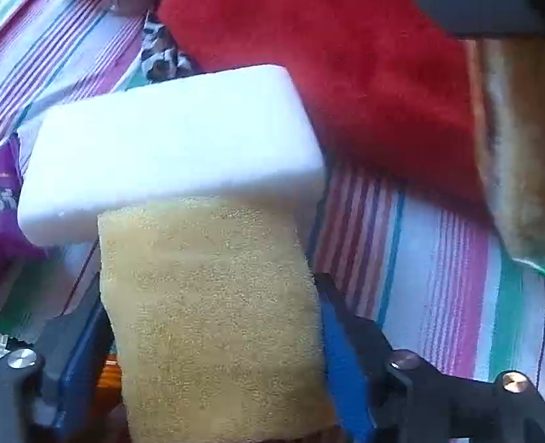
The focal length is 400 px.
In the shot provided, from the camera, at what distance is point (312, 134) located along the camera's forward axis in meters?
0.117

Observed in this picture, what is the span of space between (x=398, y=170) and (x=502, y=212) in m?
0.077

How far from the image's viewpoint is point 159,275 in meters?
0.094

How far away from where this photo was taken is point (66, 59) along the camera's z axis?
0.590 feet

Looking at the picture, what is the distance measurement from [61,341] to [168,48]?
144mm

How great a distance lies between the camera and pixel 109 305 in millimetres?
91

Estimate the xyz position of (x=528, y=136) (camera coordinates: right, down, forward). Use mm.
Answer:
(47, -13, 61)

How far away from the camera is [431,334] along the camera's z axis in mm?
129

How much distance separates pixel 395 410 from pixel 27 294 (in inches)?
5.02

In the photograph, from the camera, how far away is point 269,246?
0.338ft

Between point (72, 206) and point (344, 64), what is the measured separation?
0.105 m

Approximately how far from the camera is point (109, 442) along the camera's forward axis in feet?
0.355

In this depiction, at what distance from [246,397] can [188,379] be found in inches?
0.55

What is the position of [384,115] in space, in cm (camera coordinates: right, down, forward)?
(4.0, -3.6, 13.5)

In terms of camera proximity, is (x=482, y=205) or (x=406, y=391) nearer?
(x=406, y=391)

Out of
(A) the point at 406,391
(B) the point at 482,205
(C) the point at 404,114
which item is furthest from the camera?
(B) the point at 482,205

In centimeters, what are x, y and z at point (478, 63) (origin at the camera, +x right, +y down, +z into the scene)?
(4.1, -2.8, 6.6)

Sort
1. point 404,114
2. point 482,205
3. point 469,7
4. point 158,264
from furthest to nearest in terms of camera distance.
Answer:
point 482,205 > point 404,114 > point 158,264 > point 469,7

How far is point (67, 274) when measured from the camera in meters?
0.133

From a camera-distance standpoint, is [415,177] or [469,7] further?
[415,177]

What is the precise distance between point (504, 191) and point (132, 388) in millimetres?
89

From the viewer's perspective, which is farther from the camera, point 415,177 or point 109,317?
point 415,177

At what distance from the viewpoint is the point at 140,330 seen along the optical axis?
0.088m
